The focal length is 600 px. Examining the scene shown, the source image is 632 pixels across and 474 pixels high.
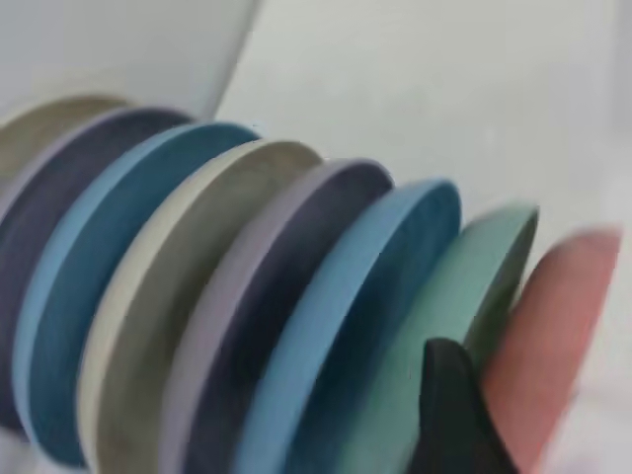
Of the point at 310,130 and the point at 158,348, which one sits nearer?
the point at 158,348

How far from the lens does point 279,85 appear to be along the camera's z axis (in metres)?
0.455

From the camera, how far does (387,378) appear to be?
0.190 m

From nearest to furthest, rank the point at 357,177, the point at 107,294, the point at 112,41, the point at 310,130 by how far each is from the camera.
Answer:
the point at 107,294 < the point at 357,177 < the point at 112,41 < the point at 310,130

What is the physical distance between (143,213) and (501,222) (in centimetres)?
14.1

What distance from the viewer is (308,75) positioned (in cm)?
44.9

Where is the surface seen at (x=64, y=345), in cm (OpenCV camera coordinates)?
(-9.6, 3.8, 22.7)

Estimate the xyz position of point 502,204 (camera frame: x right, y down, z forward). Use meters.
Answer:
(0.117, -0.026, 0.396)

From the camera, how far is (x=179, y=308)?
23.2cm

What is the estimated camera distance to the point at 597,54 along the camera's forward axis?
393mm

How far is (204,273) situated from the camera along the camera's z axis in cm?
24.1

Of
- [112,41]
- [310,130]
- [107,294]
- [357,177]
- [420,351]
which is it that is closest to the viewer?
[420,351]

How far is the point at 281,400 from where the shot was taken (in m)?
0.187

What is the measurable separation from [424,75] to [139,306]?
0.287 meters

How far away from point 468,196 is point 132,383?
0.854 feet

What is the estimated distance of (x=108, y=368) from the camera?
0.210 metres

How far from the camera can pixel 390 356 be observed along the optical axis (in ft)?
0.635

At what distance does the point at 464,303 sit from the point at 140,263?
113 millimetres

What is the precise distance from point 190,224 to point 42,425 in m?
0.095

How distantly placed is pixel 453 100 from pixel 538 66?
58 mm

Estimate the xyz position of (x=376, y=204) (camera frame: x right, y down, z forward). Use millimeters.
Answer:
(21, -16, 238)

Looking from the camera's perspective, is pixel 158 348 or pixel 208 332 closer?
pixel 208 332
